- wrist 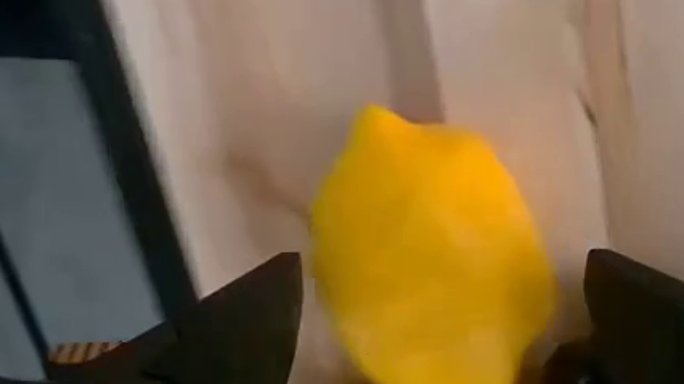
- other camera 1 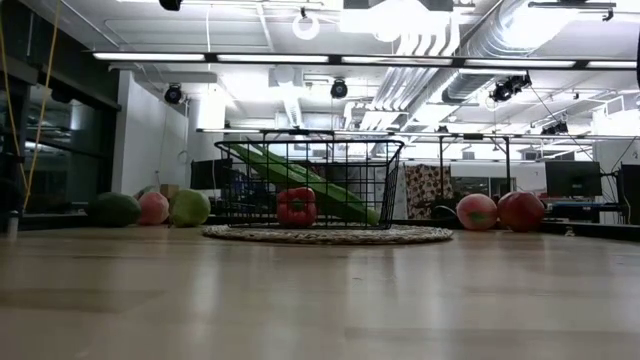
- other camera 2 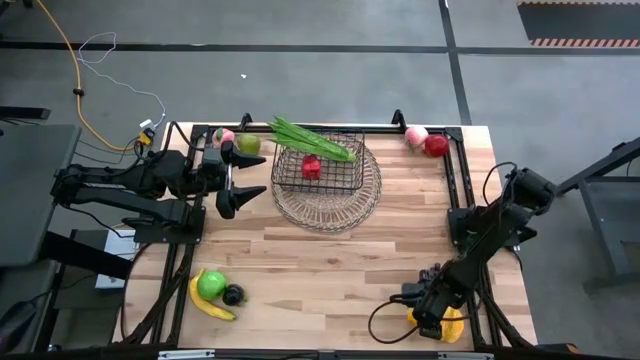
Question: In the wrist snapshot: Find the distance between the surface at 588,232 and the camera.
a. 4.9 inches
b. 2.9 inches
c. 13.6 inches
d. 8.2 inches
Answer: a

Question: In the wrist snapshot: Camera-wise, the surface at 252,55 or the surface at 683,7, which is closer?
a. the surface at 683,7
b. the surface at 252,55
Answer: a

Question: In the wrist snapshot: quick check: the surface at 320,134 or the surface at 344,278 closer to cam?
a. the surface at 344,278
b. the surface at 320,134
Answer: a

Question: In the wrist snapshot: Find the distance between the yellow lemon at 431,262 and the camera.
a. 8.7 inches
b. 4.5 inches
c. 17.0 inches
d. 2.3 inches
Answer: b

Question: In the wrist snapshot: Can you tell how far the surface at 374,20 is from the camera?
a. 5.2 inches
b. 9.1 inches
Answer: a

